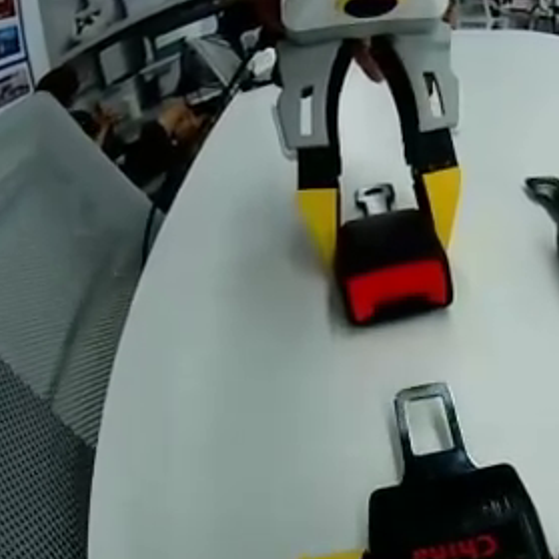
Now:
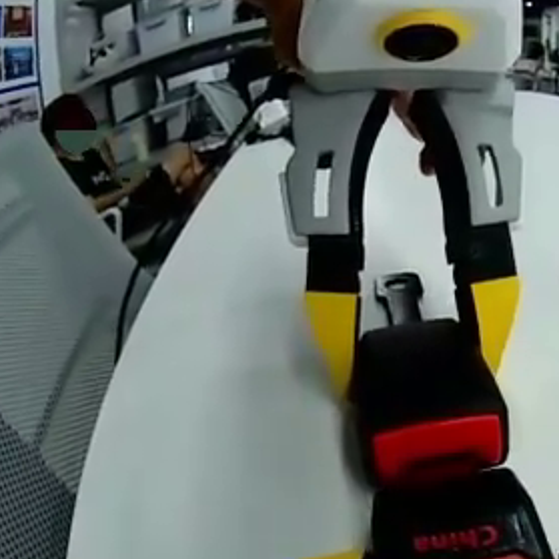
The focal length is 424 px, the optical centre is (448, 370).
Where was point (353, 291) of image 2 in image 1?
[333, 187]
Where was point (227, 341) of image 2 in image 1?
[235, 246]
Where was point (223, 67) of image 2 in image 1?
[211, 20]
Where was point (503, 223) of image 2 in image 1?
[446, 129]
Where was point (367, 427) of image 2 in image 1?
[344, 278]
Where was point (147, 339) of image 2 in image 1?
[165, 254]
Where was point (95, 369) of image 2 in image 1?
[120, 284]
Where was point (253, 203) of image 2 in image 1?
[250, 139]
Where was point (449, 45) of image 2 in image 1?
[391, 4]
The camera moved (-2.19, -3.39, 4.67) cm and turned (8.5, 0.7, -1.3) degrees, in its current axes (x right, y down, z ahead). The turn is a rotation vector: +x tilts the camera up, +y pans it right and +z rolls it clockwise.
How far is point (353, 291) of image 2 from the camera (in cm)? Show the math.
In image 1: (333, 187)
Lens distortion: too large to triangulate
Depth by eye ≈ 15.9 cm
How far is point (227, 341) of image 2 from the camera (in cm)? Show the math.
In image 1: (235, 246)
Lens distortion: too large to triangulate
Depth by eye ≈ 22.1 cm
